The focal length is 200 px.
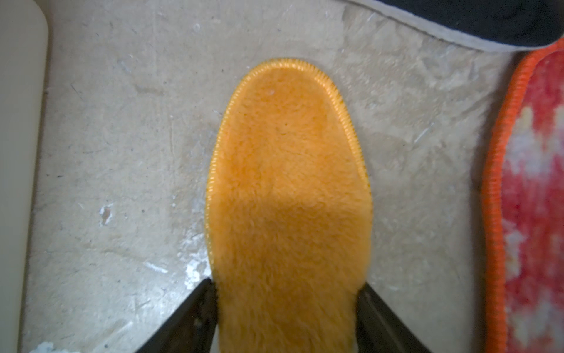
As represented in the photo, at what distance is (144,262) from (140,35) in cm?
11.2

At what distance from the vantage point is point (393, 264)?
98 mm

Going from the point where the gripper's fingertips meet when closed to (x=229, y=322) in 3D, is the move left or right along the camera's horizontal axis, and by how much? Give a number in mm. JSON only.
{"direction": "left", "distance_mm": 22}

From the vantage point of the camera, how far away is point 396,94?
4.04 inches

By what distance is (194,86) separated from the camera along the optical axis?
0.342 feet

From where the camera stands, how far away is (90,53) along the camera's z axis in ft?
0.35

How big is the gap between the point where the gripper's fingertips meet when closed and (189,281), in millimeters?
46

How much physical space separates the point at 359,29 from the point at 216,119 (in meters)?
0.09

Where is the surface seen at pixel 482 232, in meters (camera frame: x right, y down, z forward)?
(0.101, 0.026, 0.099)

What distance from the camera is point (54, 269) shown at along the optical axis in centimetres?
10.1

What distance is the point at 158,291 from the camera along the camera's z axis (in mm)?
99

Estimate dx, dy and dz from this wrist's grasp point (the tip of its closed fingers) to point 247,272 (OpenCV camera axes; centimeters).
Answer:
(-1.5, -1.2, -1.0)

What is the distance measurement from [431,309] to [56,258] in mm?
190

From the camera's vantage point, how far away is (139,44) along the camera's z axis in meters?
0.11

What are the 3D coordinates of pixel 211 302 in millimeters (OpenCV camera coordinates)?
(-30, 50, 84)

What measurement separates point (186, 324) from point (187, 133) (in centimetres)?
7.9

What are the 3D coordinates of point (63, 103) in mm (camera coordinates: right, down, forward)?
(-115, -36, 105)

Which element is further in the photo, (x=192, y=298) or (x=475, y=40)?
(x=475, y=40)

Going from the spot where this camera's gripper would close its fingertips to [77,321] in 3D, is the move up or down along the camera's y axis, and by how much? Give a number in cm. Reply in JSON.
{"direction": "down", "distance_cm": 1.8}

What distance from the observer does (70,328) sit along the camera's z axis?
0.10 metres

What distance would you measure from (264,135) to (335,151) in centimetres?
3.4

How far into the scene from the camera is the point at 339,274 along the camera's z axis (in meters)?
0.08

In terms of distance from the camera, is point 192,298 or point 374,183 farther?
point 374,183

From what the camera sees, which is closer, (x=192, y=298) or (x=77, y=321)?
(x=192, y=298)

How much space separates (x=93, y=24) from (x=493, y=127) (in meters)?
0.22
